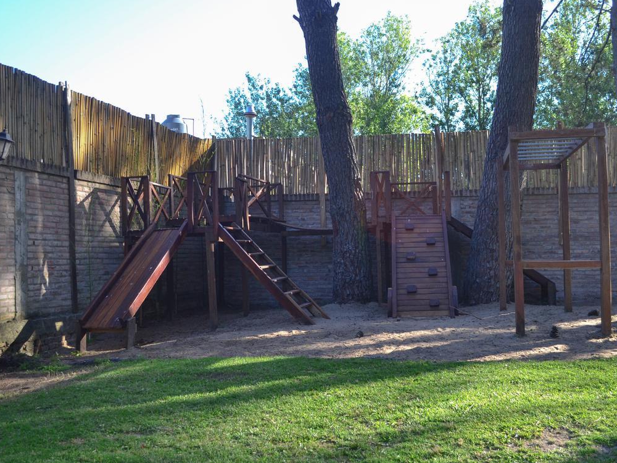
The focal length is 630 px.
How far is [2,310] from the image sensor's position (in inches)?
317

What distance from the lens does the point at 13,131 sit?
334 inches

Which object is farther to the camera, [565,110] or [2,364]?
[565,110]

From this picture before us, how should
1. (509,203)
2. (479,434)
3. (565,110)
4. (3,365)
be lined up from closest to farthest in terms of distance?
(479,434)
(3,365)
(509,203)
(565,110)

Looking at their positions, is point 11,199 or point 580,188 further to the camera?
point 580,188

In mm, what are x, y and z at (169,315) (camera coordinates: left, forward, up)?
(2510, 11455, -1515)

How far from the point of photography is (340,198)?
11245 mm

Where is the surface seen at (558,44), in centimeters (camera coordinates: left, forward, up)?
(-688, 1709, 513)

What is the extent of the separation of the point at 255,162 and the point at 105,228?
3.94 m

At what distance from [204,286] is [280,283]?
3.57m

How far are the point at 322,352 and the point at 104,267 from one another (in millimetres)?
4891

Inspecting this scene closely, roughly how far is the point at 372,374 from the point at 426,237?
5.49 meters

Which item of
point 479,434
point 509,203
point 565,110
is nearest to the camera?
point 479,434

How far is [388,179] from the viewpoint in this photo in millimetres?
10960

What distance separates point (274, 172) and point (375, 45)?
21.5 meters

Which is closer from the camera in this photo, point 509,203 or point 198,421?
point 198,421

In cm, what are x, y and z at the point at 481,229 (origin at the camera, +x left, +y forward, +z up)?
(-295, 1065, 3)

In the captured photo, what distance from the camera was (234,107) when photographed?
3733cm

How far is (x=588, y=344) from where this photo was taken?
660 cm

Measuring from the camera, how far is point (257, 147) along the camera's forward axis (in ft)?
43.7

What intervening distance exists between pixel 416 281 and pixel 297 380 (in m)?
4.94

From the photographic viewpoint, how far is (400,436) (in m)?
3.89

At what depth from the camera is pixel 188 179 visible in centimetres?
1002
